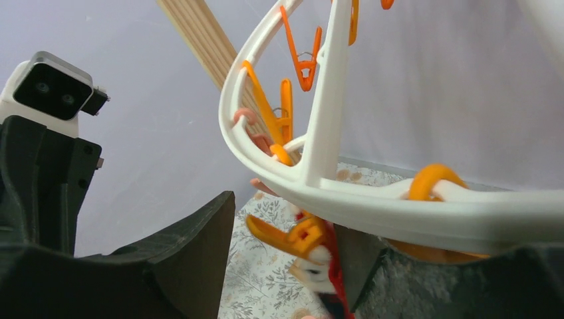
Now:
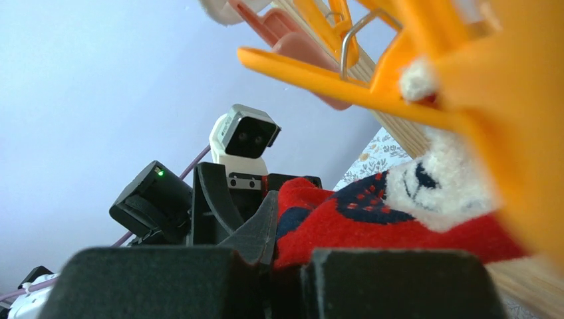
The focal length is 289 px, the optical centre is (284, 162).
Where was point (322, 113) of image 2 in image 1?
[223, 151]
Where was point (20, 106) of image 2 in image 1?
out of view
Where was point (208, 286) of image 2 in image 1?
on the gripper
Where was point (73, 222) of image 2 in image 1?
out of view
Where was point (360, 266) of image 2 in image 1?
on the gripper
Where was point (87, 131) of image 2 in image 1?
out of view
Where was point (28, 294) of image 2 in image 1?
out of view
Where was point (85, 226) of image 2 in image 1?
out of view
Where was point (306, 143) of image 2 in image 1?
[205, 178]
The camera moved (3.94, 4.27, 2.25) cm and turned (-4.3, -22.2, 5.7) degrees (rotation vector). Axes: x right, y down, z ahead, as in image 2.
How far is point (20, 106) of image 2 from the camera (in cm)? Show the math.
Match in image 1: out of view, so can't triangulate
Depth ≈ 61.2 cm
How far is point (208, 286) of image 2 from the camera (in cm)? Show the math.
Match in image 1: it moves with the camera, so can't triangulate
Depth ≈ 3.1 cm
